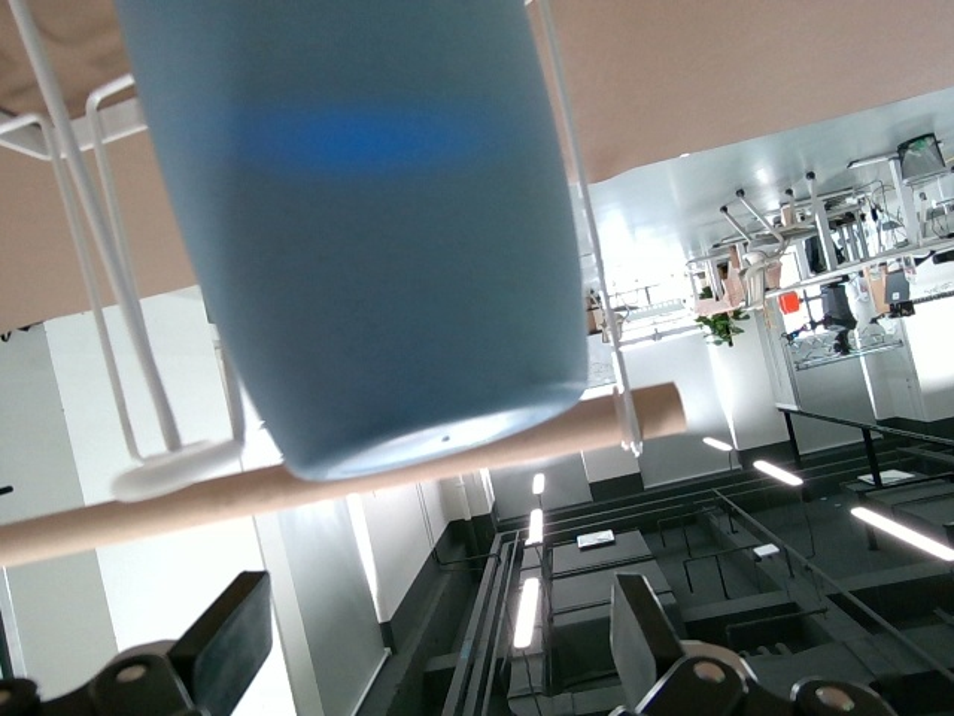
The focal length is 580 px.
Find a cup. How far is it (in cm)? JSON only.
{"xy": [358, 224], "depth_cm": 8.9}
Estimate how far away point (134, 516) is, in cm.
17.4
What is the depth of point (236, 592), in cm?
13.6
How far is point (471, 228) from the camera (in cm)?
9.4
